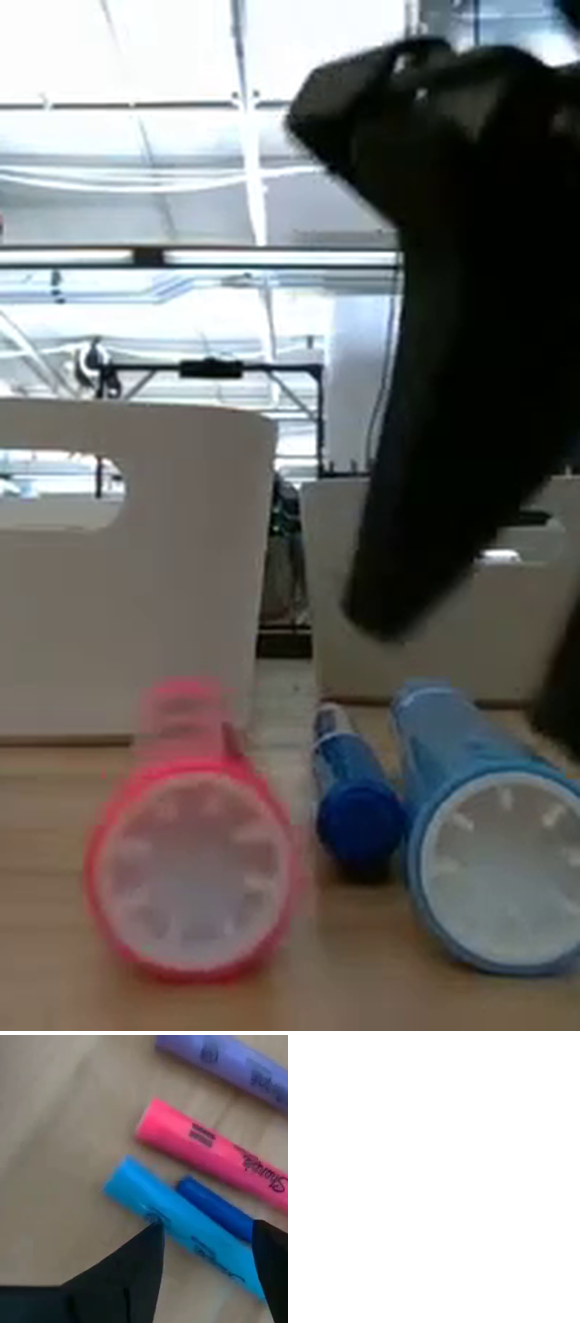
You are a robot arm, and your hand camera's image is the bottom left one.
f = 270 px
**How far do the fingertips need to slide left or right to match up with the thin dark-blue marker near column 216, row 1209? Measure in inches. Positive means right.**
0.2

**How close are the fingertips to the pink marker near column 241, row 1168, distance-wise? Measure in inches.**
1.3

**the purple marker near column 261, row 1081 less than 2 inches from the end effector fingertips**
no

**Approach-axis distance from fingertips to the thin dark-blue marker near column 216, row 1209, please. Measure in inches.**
0.4

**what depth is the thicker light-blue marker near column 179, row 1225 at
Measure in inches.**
4.2

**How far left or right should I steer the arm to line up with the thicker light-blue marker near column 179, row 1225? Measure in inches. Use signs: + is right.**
-0.4

